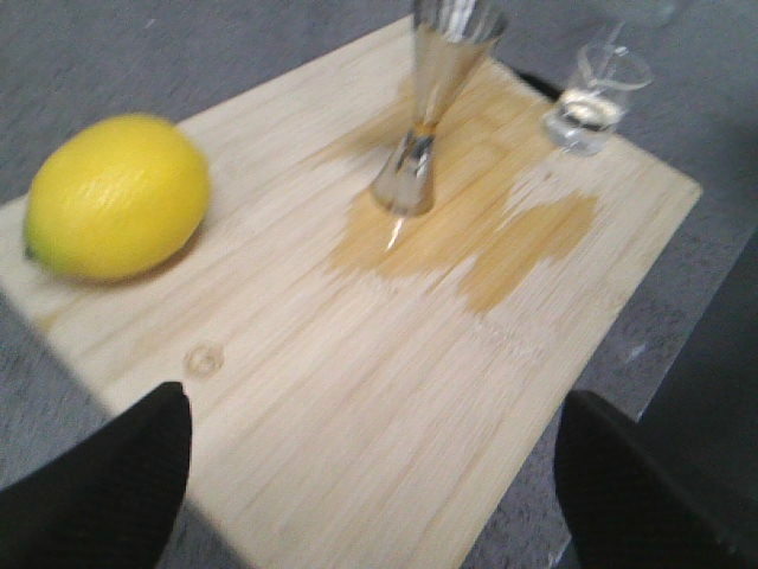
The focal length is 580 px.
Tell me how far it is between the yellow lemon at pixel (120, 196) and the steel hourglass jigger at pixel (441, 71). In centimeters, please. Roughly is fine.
In the real scene, the yellow lemon at pixel (120, 196) and the steel hourglass jigger at pixel (441, 71) are separated by 16 cm, point to point.
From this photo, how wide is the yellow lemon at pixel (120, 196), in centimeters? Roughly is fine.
The true width of the yellow lemon at pixel (120, 196) is 8 cm.
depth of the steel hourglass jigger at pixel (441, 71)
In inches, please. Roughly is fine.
In camera coordinates, the steel hourglass jigger at pixel (441, 71) has a depth of 11 in.
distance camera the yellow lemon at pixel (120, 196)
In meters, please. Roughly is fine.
The yellow lemon at pixel (120, 196) appears at a camera distance of 0.25 m.
